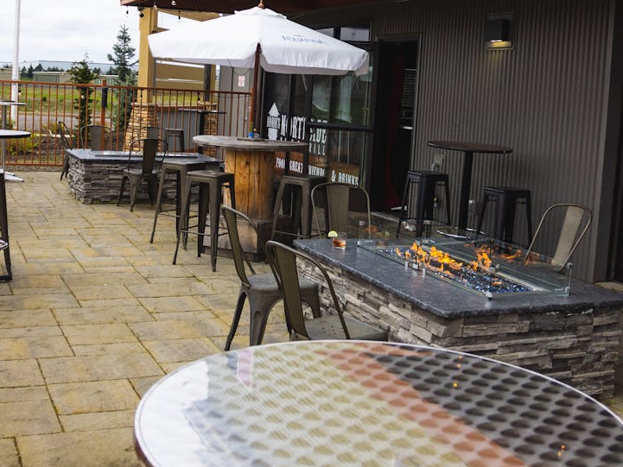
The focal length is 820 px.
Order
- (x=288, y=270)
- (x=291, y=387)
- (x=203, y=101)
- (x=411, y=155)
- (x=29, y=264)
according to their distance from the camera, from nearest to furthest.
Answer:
1. (x=291, y=387)
2. (x=288, y=270)
3. (x=29, y=264)
4. (x=411, y=155)
5. (x=203, y=101)

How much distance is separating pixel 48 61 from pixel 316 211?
26.0 metres

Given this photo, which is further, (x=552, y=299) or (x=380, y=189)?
(x=380, y=189)

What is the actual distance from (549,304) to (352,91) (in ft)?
21.7

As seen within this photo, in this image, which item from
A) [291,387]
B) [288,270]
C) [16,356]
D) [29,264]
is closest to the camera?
[291,387]

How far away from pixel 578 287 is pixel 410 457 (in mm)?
2711

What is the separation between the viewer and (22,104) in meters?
10.5

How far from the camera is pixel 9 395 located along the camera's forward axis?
3.71 meters

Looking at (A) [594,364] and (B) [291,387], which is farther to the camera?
(A) [594,364]

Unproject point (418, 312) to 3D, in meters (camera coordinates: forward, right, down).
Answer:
(3.80, 0.50, 0.36)

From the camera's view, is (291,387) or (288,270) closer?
(291,387)

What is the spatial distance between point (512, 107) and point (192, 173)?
9.88 feet

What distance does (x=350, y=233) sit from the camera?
4.85 m

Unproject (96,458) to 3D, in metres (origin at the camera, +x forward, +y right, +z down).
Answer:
(3.15, -0.82, 0.86)

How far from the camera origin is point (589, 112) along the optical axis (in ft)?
21.7

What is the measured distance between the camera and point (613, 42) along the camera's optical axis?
21.0 feet

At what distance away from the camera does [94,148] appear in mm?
10921

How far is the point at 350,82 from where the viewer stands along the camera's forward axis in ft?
33.1

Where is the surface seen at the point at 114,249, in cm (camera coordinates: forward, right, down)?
(703, -170, 14)

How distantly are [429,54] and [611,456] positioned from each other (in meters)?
7.38

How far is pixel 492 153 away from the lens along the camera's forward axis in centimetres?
736

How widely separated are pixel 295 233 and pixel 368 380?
487cm

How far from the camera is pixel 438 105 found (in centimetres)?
858
